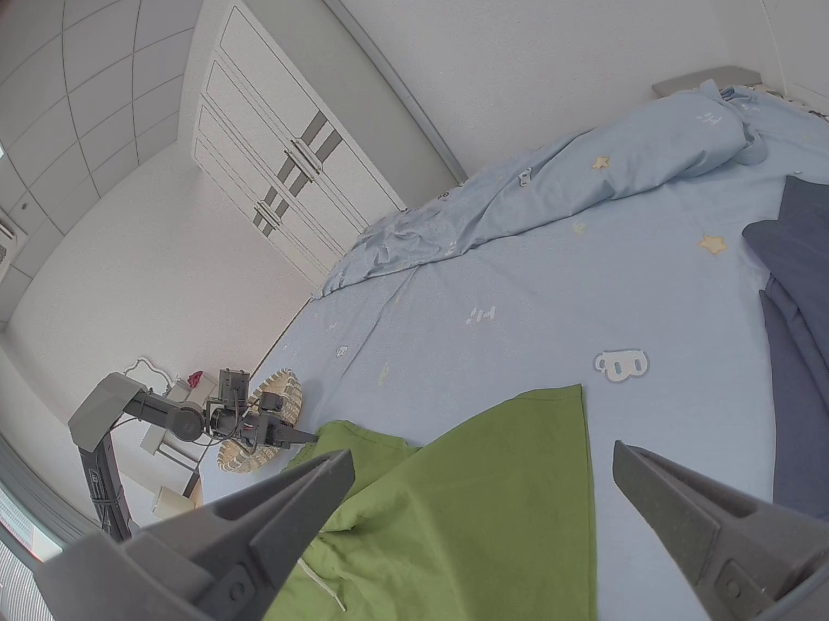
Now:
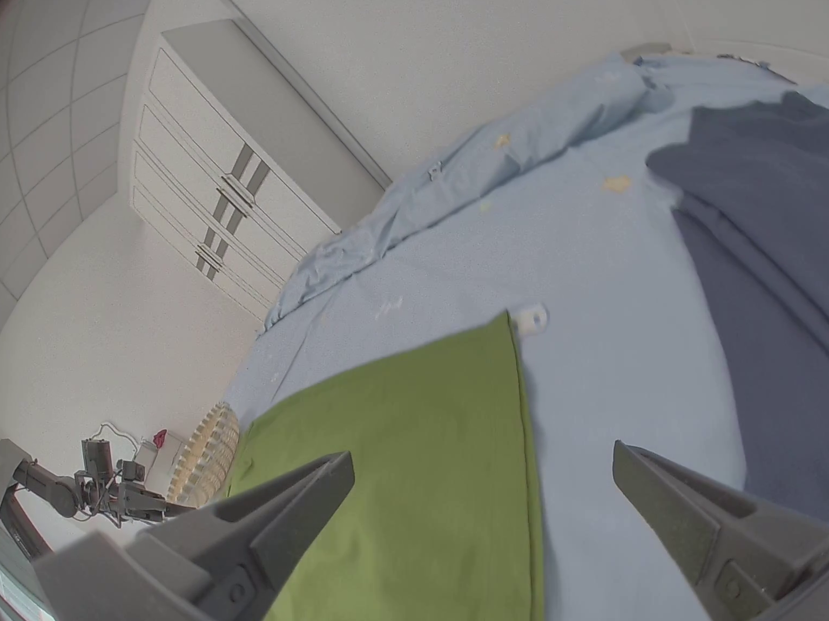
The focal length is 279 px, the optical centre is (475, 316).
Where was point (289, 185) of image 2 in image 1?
[360, 157]
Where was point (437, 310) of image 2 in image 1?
[535, 331]
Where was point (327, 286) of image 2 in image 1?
[398, 268]
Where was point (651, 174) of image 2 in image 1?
[745, 246]
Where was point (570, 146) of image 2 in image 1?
[666, 183]
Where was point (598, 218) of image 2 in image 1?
[694, 279]
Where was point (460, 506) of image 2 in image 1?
[567, 511]
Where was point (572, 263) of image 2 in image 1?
[669, 320]
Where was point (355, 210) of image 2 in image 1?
[422, 189]
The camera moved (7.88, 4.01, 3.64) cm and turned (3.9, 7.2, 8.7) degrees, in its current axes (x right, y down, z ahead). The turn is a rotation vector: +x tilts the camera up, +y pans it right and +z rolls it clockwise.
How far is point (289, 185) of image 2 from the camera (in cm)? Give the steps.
In image 1: (360, 157)
Lens distortion: too large to triangulate
Estimated depth ~ 109.1 cm
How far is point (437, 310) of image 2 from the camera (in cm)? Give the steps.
In image 1: (535, 331)
Lens distortion: small
Without the rotation = (535, 331) rotated by (-3.9, -7.2, -8.7) degrees = (502, 343)
Disparity in x = 502 - 437 = 65 px
Pixels from centre = 502 - 475 = 27 px
Depth = (focal length * move right - pixels from centre * move ahead) / disparity = (279 * 7.88 - 27 * 3.64) / 65 = (2198.52 - 98.28) / 65 = 2100.24 / 65 = 32.3 cm
